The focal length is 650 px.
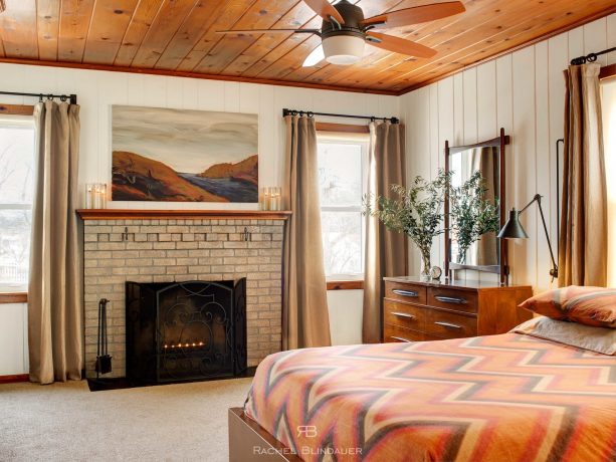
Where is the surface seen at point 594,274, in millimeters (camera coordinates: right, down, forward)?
(1745, 266, 3965)

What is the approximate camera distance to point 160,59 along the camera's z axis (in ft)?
16.9

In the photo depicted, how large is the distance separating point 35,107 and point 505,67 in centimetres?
363

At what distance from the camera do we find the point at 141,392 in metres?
4.76

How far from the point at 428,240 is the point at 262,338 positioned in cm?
167

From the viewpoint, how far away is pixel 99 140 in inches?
209

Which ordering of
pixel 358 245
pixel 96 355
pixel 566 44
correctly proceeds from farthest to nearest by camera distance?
pixel 358 245, pixel 96 355, pixel 566 44

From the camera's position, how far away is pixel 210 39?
464 centimetres

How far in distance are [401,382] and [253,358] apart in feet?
11.1

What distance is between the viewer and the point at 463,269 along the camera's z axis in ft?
17.4

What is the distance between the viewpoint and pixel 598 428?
194 cm

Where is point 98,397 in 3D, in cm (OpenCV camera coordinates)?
(-147, 117, 459)

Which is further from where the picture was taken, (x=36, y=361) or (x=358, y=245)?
(x=358, y=245)

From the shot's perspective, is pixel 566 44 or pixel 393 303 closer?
pixel 566 44

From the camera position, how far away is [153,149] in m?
5.44

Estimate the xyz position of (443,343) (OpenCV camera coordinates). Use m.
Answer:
(0.67, 0.56, 3.21)

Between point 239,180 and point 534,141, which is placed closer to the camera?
point 534,141

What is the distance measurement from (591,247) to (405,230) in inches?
66.0

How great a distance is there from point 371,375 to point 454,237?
3.06m

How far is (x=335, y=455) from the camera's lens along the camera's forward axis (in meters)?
2.18

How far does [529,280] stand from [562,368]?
2.08 m

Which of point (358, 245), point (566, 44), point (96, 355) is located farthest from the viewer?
point (358, 245)

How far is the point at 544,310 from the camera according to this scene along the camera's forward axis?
3.46m
